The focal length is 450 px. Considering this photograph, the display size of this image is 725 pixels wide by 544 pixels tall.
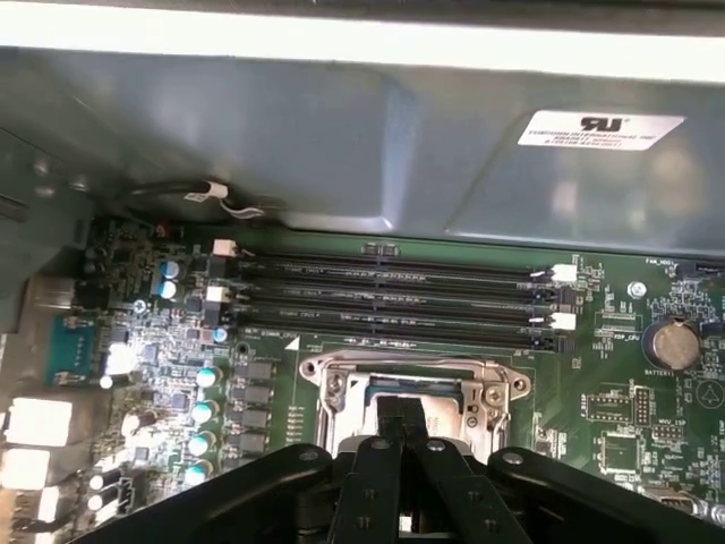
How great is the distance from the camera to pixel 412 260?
20.6cm

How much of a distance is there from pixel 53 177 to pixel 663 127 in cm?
17.7

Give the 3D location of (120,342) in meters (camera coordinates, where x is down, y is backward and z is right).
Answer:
(0.030, -0.205, -0.112)

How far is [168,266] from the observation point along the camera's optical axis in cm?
20.1

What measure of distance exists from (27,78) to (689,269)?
0.823 feet

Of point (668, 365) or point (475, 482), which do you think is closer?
point (475, 482)

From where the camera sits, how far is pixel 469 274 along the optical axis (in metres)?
0.204

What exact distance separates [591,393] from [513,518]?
5.47 inches

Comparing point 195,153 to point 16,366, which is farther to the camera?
point 16,366

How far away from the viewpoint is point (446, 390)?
0.639ft

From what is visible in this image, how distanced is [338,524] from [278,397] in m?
0.128

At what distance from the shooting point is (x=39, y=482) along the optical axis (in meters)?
0.173

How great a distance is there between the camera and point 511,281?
0.666 ft

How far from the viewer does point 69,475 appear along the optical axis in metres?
0.189

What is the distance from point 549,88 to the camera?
0.272ft

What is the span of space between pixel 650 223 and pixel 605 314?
2.08 inches

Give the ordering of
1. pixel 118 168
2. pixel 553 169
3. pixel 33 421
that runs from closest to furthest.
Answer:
pixel 553 169, pixel 118 168, pixel 33 421

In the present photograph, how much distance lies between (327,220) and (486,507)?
143 millimetres

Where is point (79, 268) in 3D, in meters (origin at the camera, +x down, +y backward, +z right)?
(-0.004, -0.204, -0.130)

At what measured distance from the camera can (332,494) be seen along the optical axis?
105 millimetres

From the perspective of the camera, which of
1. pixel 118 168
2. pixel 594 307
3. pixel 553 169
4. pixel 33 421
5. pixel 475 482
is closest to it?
pixel 475 482

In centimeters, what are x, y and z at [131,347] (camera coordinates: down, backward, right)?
(3.2, -20.6, -10.7)

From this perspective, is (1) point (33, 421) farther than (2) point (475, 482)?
Yes
